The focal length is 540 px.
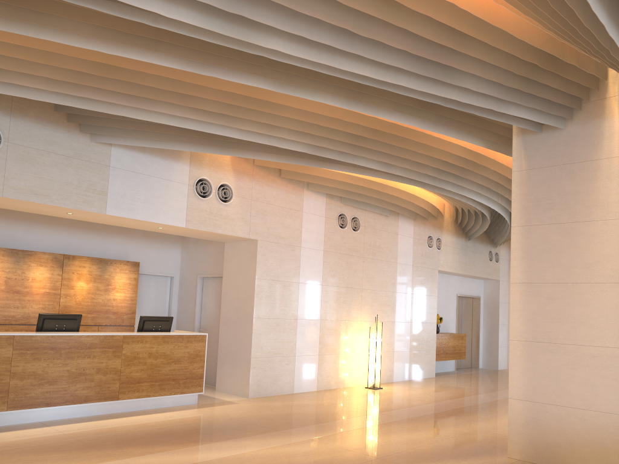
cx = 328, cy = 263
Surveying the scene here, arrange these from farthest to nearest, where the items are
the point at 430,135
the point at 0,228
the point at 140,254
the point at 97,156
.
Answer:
the point at 140,254, the point at 0,228, the point at 430,135, the point at 97,156

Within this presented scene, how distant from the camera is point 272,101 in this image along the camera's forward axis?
6287mm

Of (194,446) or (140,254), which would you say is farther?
(140,254)

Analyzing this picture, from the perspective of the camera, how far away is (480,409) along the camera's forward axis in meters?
8.69

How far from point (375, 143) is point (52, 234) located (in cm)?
566

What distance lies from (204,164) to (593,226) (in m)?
5.47

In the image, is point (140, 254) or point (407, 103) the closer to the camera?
point (407, 103)

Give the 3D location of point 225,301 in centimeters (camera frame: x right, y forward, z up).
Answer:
(-180, 936, -68)

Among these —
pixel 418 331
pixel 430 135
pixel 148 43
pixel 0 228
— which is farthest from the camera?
pixel 418 331

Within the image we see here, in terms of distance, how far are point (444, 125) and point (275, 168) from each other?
13.0 feet

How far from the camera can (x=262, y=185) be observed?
903cm

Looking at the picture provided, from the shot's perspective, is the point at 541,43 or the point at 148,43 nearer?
the point at 148,43

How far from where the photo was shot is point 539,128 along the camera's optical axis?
579 centimetres

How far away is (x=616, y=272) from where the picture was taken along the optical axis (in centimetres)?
521

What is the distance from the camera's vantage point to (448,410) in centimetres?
844

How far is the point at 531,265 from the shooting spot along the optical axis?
227 inches

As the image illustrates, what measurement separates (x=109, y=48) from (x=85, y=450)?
12.3 ft

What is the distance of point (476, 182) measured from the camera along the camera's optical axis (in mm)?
8710

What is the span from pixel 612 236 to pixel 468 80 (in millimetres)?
2090

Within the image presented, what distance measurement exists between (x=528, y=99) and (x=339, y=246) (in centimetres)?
559

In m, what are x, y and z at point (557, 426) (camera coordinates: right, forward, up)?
(2.32, 5.44, -1.66)

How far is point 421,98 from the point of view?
5050 millimetres

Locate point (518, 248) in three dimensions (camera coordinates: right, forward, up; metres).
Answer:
(2.09, 5.89, 0.16)
